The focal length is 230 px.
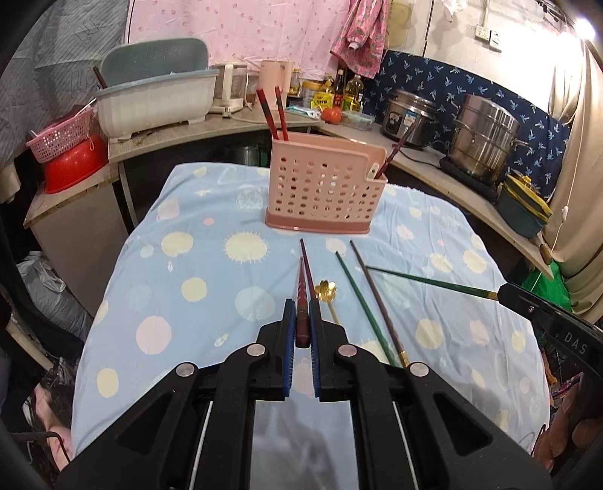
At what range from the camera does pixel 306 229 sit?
1.261 ft

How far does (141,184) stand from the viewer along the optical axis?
557 millimetres

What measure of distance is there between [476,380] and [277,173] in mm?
413

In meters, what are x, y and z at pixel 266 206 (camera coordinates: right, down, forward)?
(-0.067, -0.072, 0.426)

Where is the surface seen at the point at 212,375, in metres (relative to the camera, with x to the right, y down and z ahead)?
(-0.031, 0.045, 0.066)

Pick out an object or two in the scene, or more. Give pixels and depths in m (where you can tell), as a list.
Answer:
- dark red chopstick (302, 302)
- worktop (196, 264): 0.294 m

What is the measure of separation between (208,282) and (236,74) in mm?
848

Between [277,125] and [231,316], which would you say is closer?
[231,316]

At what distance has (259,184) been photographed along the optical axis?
18.16 inches

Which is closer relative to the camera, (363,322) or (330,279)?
(363,322)

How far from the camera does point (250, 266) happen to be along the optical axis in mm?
309

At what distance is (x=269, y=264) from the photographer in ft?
1.043

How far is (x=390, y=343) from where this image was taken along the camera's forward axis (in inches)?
9.85

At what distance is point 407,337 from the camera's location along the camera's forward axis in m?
0.258

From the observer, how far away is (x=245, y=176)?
0.482 metres

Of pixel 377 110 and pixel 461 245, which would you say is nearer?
pixel 461 245

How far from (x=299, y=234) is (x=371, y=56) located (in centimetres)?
131.2

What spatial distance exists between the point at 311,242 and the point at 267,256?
0.077 meters
